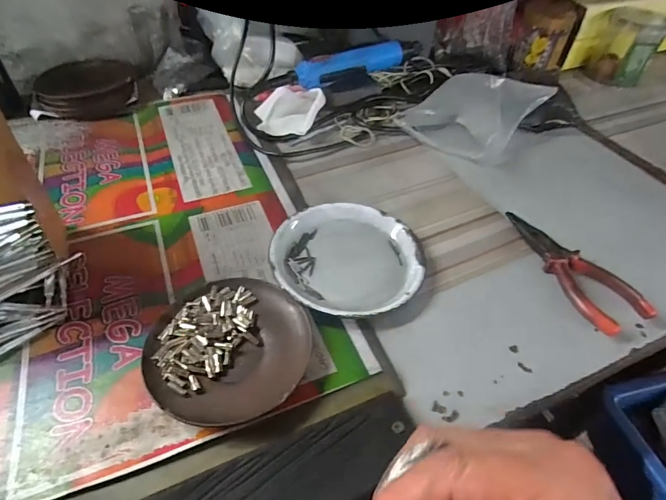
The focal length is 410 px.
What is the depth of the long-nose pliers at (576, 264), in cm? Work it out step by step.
Opposite edges: (505, 213), (656, 315)
Real size across the view ≈ 16.7 cm
Size in the image = sqrt((656 - 505)^2 + (315 - 213)^2) = 182 px
Distance = focal length * real size / size in the image = 410 * 16.7 / 182 = 37.6 cm
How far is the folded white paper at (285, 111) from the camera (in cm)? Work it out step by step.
Opposite edges: (254, 110), (320, 110)
Real size across the view ≈ 8.4 cm
Size in the image = 320 - 254 = 66 px
Distance = focal length * real size / size in the image = 410 * 8.4 / 66 = 52.2 cm
